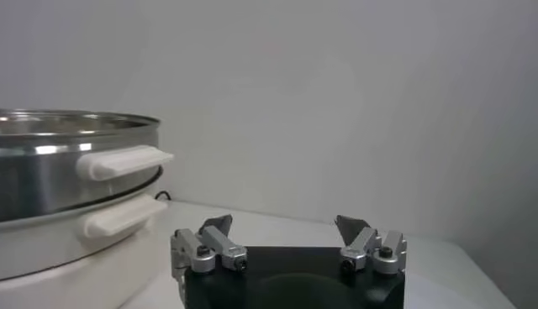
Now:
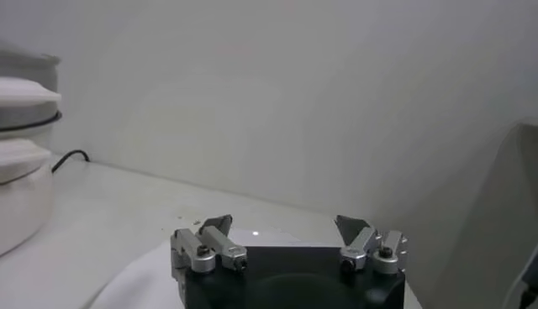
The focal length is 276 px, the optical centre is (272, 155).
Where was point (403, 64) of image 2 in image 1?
[473, 75]
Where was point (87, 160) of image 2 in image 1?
[169, 199]
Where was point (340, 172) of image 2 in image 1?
[414, 191]
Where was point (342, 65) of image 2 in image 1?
[405, 84]
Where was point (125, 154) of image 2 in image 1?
[201, 191]
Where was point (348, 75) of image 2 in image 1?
[413, 93]
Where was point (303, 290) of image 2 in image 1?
on the gripper
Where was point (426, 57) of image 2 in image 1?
[499, 64]
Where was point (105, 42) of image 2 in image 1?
[178, 92]
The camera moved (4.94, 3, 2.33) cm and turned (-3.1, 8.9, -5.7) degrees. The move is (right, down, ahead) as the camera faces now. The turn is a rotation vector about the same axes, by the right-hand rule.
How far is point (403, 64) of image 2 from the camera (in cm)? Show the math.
Match in image 1: (473, 75)
Lens distortion: small
Without the rotation = (473, 75) rotated by (3.1, -8.9, 5.7) degrees = (423, 84)
Shift in x = 423 - 403 = 20 px
Pixels from centre = 423 - 272 = 151 px
Depth = (focal length * move right - pixels from centre * move ahead) / shift = (276 * 4.94 - 151 * 2.33) / 20 = (1363.44 - 351.83) / 20 = 1011.61 / 20 = 50.6 cm
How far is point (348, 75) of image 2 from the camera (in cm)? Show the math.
Match in image 1: (413, 93)
Lens distortion: small
Without the rotation = (413, 93) rotated by (3.1, -8.9, 5.7) degrees = (370, 93)
Shift in x = 370 - 348 = 22 px
Pixels from centre = 370 - 272 = 98 px
Depth = (focal length * move right - pixels from centre * move ahead) / shift = (276 * 4.94 - 98 * 2.33) / 22 = (1363.44 - 228.34) / 22 = 1135.1 / 22 = 51.6 cm
